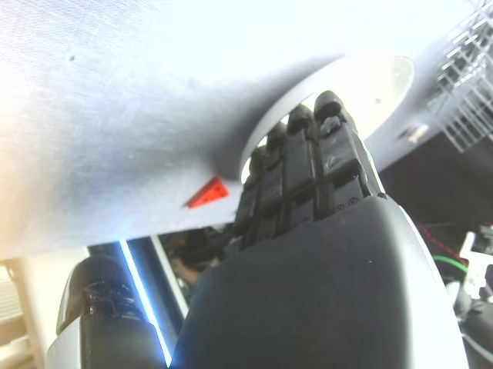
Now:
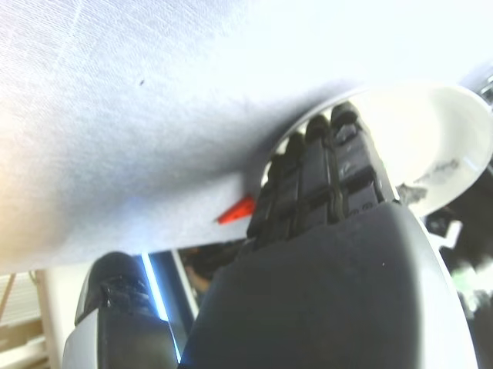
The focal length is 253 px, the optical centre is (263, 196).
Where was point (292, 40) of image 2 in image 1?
[226, 12]
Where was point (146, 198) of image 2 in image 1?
[103, 182]
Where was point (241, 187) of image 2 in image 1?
[208, 169]
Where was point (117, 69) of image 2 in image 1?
[43, 45]
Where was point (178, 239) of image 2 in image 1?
[148, 225]
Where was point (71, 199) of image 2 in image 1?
[21, 183]
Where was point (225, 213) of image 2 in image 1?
[194, 196]
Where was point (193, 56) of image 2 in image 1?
[122, 30]
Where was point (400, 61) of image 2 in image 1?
[348, 35]
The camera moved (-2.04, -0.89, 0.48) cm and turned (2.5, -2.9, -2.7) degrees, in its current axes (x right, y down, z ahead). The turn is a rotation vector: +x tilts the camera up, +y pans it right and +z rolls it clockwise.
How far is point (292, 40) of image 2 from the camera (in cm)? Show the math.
Match in image 1: (226, 12)
Lens distortion: small
Corrected for the turn = (226, 12) rotated by (-2.5, 2.9, 2.7) degrees = (248, 28)
Shift in x = 248 - 292 = -44 px
Pixels from centre = 248 - 263 = -15 px
Depth = (focal length * move right - pixels from centre * move ahead) / shift = (253 * (-2.04) - (-15) * 0.48) / (-44) = (-516.12 - (-7.2)) / (-44) = -508.92 / (-44) = 11.6 cm
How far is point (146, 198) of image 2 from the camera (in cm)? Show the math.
Match in image 1: (103, 182)
Lens distortion: small
Corrected for the turn = (103, 182) rotated by (-2.5, 2.9, 2.7) degrees = (121, 186)
Shift in x = 121 - 146 = -25 px
Pixels from centre = 121 - 263 = -142 px
Depth = (focal length * move right - pixels from centre * move ahead) / shift = (253 * (-2.04) - (-142) * 0.48) / (-25) = (-516.12 - (-68.16)) / (-25) = -447.96 / (-25) = 17.9 cm
